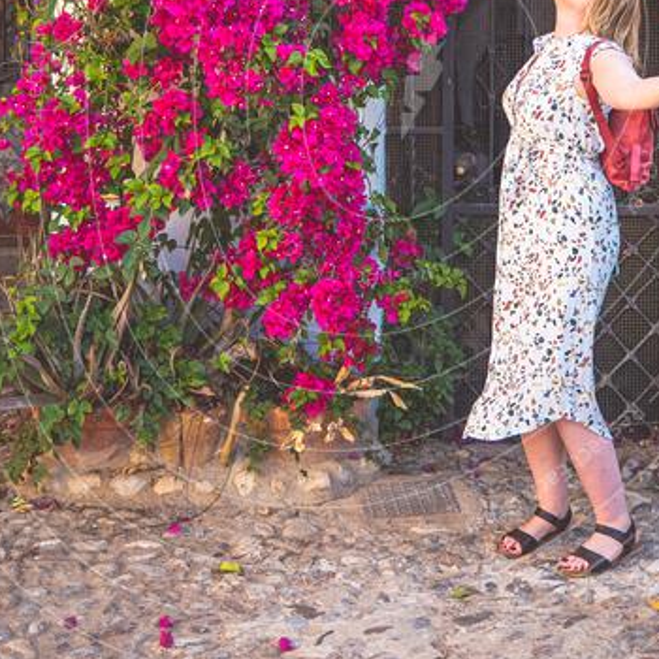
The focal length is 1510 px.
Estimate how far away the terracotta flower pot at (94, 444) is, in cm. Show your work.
Edges: (58, 446), (133, 446)
Real size ≈ 25.0 cm
Size in pixels = 133 - 58 = 75 px
Depth = focal length * real size / size in pixels = 1510 * 25.0 / 75 = 503.3 cm
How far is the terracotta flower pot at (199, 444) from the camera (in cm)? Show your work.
Edges: (192, 411), (192, 471)
Real size ≈ 20.3 cm
Size in pixels = 471 - 411 = 60 px
Depth = focal length * real size / size in pixels = 1510 * 20.3 / 60 = 510.9 cm
